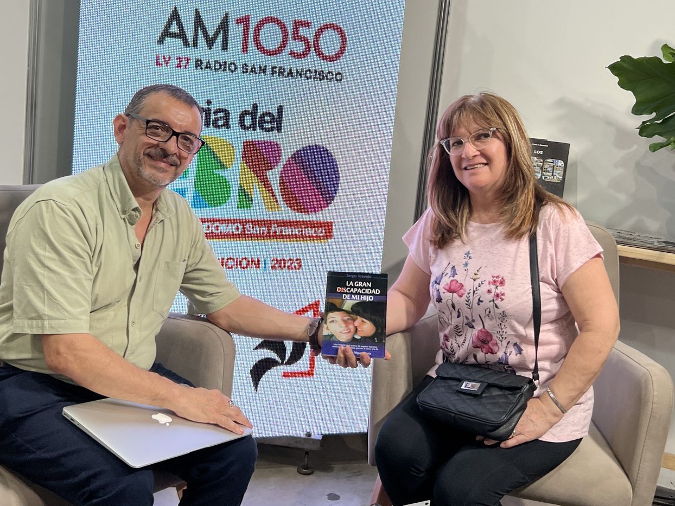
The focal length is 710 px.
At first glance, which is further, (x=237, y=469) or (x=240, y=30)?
(x=240, y=30)

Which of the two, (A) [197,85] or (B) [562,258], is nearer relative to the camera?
(B) [562,258]

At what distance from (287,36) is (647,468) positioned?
1775 millimetres

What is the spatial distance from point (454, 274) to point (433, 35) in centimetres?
118

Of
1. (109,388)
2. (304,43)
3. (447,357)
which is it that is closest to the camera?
(109,388)

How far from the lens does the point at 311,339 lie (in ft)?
7.03

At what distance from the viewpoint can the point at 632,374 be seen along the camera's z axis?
1970 mm

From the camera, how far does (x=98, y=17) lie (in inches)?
90.8

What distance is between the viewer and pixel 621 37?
2820 mm

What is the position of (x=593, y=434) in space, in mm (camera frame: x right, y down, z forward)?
(750, 532, 2111)

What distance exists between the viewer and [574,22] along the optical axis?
2.83 m

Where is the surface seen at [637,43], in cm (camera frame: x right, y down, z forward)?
(117, -82, 282)

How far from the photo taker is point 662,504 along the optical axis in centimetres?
290

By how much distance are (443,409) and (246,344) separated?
101cm

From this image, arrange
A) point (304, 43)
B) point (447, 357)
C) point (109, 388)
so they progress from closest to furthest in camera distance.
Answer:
point (109, 388) < point (447, 357) < point (304, 43)

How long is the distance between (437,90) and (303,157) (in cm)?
62

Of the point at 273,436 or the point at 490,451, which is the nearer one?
the point at 490,451

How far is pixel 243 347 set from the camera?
2.65m

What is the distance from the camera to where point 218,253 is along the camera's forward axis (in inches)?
101

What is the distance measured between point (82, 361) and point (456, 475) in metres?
0.95

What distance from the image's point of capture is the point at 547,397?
73.6 inches

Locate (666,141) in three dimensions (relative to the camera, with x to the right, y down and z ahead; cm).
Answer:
(117, -40, 256)

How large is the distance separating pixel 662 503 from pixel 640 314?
0.76 metres
